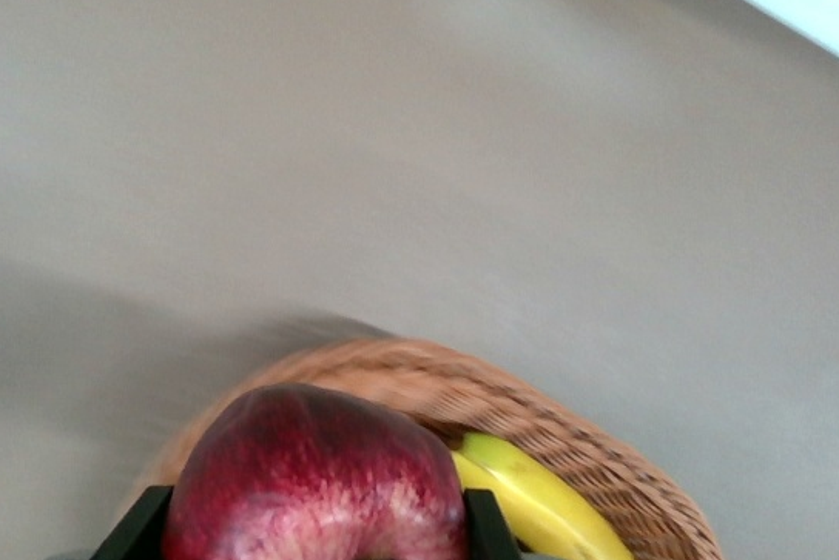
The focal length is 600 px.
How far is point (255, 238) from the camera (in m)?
0.318
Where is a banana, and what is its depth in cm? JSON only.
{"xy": [545, 511], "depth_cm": 29.9}
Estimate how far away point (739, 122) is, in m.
0.380
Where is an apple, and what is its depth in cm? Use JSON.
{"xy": [315, 542], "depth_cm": 11.5}
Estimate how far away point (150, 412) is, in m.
0.312
